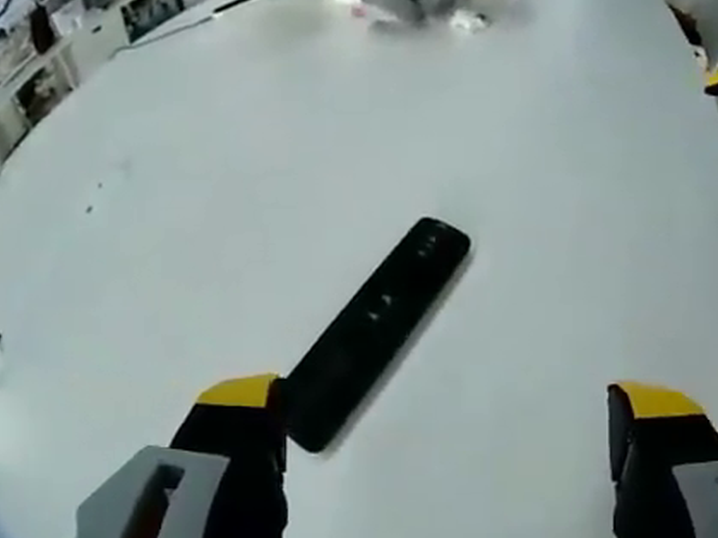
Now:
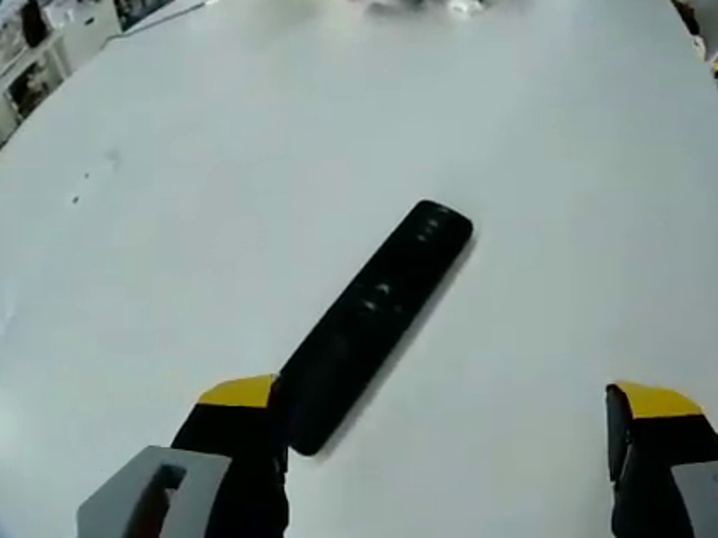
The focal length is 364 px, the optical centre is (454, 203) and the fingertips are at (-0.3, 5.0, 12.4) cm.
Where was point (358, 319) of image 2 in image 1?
[361, 329]
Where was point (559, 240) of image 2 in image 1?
[554, 253]
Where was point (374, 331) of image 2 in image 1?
[376, 340]
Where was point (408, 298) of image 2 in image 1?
[410, 308]
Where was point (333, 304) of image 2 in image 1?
[337, 316]
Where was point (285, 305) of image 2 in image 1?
[292, 316]
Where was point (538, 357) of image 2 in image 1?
[533, 363]
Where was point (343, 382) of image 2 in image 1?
[347, 387]
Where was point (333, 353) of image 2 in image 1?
[337, 360]
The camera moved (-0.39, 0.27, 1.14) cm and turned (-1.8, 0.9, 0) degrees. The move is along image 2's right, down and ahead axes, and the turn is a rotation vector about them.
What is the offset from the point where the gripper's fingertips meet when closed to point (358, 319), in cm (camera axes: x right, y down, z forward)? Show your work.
In image 1: (361, 329)
Lens distortion: small
Without the rotation = (361, 329) rotated by (1.8, -0.9, 0) degrees = (356, 317)
Parallax in x = 356 - 358 = -2 px, too small to triangulate
Estimated depth ~ 16.6 cm
Right of the camera ~ -4.6 cm
Down from the camera ~ 5.6 cm
Offset = (right, down, depth) - fingertips = (-4.6, 5.6, 16.6) - (-0.3, 5.0, 12.4) = (-4.3, 0.6, 4.2) cm
Between the fingers? no
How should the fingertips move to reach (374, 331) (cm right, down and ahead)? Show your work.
In image 1: (376, 340)
Lens distortion: small
Without the rotation = (376, 340) rotated by (1.8, -0.9, 0) degrees = (371, 328)
Parallax in x = 371 - 374 = -3 px, too small to triangulate
Estimated depth ~ 16.4 cm
Right of the camera ~ -3.8 cm
Down from the camera ~ 6.1 cm
Offset = (right, down, depth) - fingertips = (-3.8, 6.1, 16.4) - (-0.3, 5.0, 12.4) = (-3.5, 1.1, 4.0) cm
Between the fingers? no
